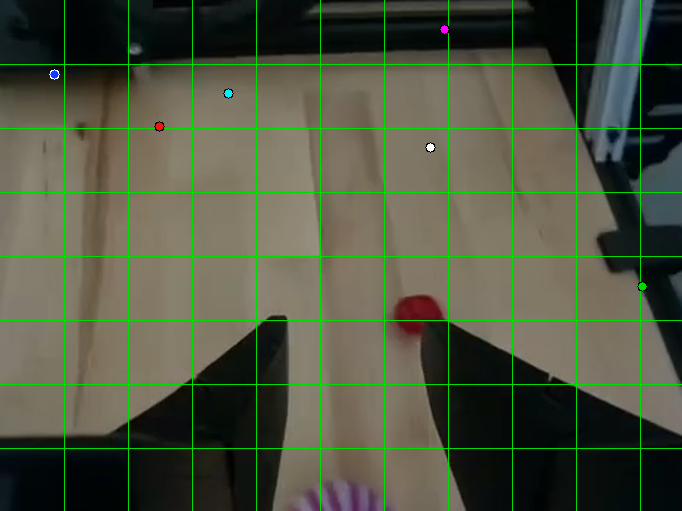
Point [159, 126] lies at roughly 0.32 m from the camera.
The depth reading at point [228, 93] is 0.34 m.
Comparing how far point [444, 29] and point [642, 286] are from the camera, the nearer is point [642, 286].
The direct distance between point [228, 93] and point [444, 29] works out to 0.17 m.
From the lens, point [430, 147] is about 0.34 m away.
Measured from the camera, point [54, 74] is 0.33 m away.
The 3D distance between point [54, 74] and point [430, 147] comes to 0.27 m.
